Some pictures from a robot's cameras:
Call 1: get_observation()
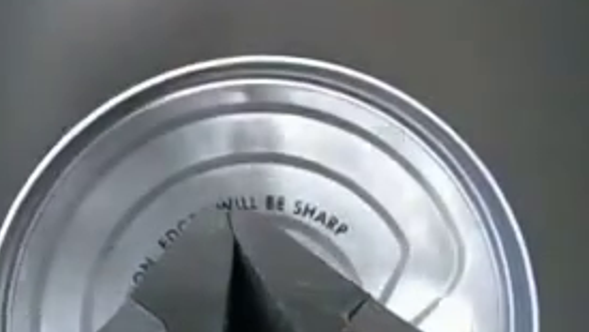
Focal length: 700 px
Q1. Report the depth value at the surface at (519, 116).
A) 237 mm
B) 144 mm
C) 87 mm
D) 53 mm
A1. B

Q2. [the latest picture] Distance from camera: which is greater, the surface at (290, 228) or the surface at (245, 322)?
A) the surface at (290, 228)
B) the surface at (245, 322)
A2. A

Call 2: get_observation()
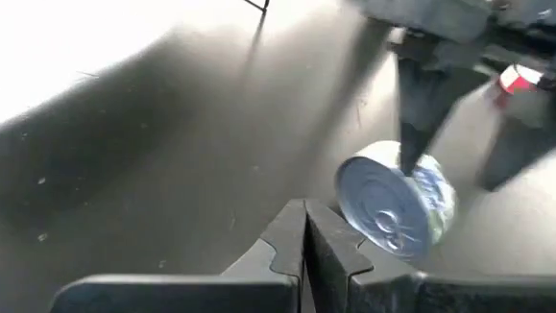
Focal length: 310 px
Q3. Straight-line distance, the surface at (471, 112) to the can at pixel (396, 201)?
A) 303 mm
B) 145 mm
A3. A

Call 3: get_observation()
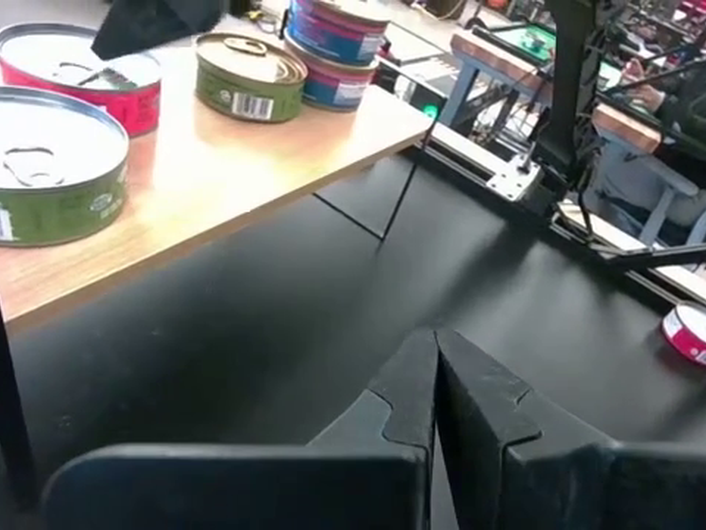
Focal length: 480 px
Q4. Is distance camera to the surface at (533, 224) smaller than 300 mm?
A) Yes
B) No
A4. B

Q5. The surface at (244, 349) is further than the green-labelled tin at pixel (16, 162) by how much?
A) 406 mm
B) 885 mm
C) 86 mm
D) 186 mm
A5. D

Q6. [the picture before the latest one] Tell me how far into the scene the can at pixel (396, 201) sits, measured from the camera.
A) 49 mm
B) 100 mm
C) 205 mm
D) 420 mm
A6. C

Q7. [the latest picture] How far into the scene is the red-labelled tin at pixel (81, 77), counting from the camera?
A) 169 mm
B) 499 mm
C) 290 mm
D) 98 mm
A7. C

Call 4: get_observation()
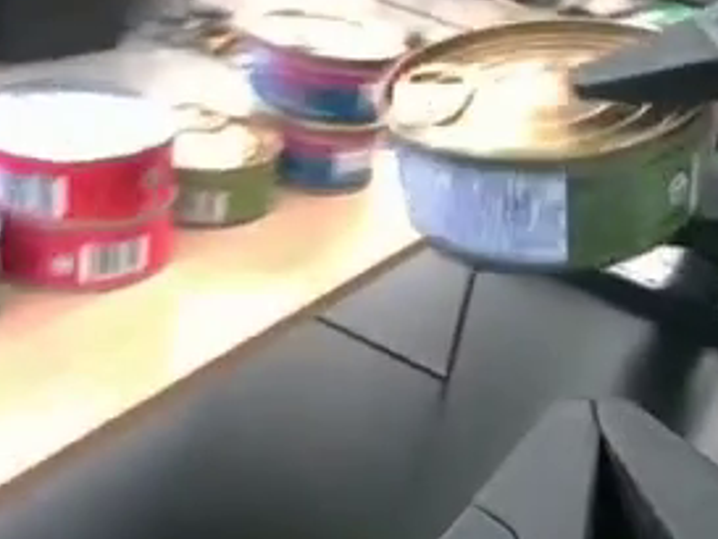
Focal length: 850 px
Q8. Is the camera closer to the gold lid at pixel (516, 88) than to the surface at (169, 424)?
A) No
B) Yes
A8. B

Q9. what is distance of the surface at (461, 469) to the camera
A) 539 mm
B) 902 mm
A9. A

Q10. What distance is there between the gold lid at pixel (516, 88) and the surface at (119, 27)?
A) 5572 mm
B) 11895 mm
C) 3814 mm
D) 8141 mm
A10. C

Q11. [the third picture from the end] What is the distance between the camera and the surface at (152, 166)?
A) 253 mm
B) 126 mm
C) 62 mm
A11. A

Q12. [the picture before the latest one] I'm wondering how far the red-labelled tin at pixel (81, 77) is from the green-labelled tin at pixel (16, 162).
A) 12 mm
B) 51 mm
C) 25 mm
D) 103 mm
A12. D

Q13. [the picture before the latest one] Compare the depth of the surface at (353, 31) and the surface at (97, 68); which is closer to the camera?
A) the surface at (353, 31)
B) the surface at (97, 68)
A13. B

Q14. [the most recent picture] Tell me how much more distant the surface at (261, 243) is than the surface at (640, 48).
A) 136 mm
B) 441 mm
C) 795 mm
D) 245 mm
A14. D

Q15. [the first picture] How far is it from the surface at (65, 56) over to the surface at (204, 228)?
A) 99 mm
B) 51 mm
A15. B

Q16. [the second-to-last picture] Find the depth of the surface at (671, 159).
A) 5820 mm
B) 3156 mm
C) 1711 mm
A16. C

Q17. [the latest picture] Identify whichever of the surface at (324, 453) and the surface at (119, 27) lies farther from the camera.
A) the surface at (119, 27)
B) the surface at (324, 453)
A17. A

